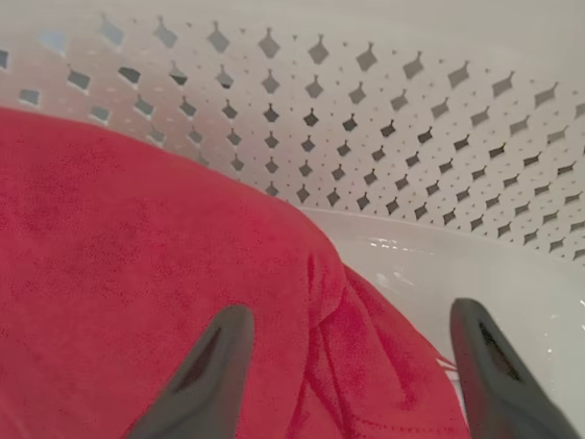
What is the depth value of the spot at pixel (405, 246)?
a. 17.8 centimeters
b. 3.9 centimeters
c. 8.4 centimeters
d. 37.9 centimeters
a
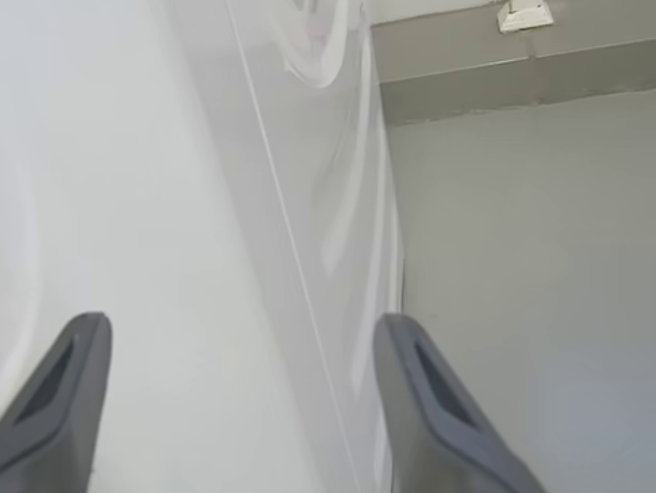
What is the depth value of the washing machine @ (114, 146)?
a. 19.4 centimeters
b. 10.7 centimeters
a
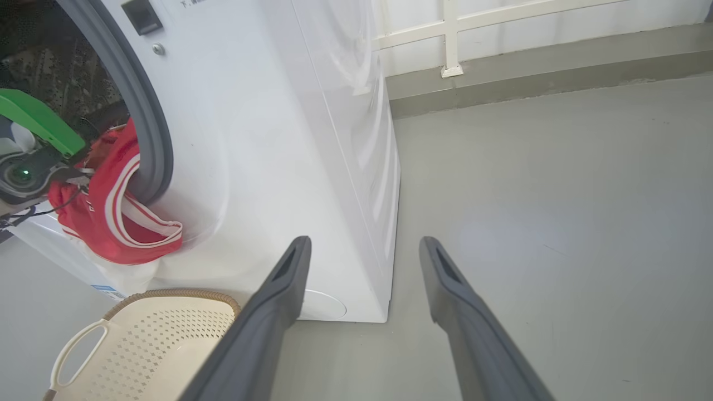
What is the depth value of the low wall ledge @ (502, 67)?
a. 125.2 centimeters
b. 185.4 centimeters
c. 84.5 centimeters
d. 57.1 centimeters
c
